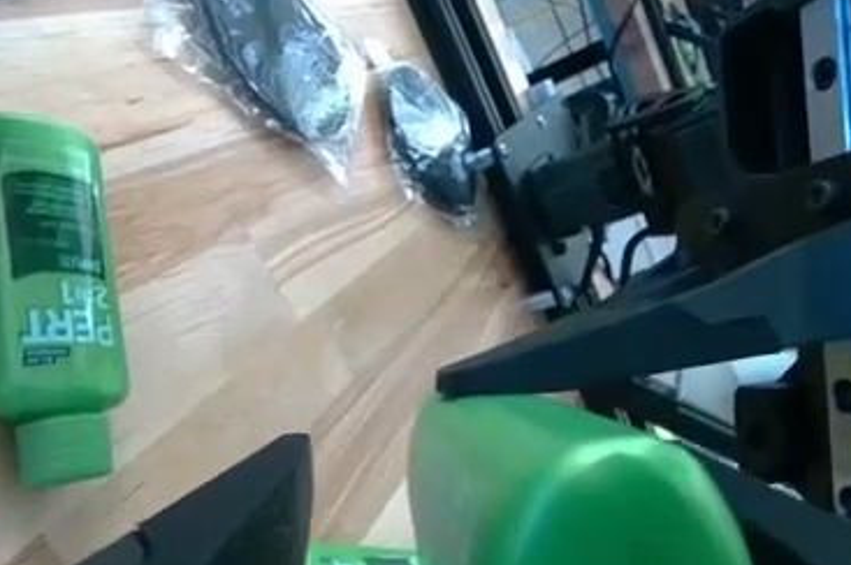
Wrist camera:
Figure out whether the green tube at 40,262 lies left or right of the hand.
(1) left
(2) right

(1)

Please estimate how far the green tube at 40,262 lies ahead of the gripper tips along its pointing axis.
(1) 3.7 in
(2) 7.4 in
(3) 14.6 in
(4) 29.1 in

(1)

